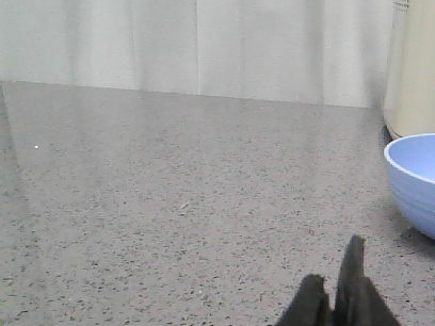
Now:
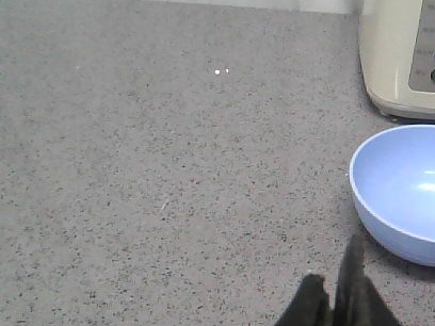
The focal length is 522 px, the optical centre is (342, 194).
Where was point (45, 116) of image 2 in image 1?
[70, 148]
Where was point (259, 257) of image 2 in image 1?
[283, 243]
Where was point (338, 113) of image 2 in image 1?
[364, 158]
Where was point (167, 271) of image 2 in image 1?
[180, 248]
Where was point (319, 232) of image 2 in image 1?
[349, 230]
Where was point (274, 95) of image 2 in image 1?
[299, 146]
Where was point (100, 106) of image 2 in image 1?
[126, 144]
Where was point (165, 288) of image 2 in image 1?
[176, 260]
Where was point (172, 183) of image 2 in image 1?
[192, 192]
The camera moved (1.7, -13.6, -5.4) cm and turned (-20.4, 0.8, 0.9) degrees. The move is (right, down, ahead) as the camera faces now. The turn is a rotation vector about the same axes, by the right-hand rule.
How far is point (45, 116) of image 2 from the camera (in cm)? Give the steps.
Same point in image 1: (70, 148)
Lens distortion: small
Without the rotation = (70, 148) rotated by (20.4, -0.8, -0.9) degrees = (30, -50)
Parallax in y = -50 - 116 = -166 px
Pixels from centre = -50 - 194 = -244 px
Depth = (focal length × move down - pixels from centre × move ahead) / parallax = (522 × (-13.6) - (-244) × (-5.4)) / (-166) = (-7099.2 - 1317.6) / (-166) = -8416.8 / (-166) = 50.7 cm
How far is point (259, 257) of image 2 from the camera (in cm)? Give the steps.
Same point in image 1: (283, 243)
Lens distortion: small
Without the rotation = (283, 243) rotated by (20.4, -0.8, -0.9) degrees = (273, 55)
Parallax in y = 55 - 257 = -202 px
Pixels from centre = 55 - 194 = -139 px
Depth = (focal length × move down - pixels from centre × move ahead) / parallax = (522 × (-13.6) - (-139) × (-5.4)) / (-202) = (-7099.2 - 750.6) / (-202) = -7849.8 / (-202) = 38.9 cm
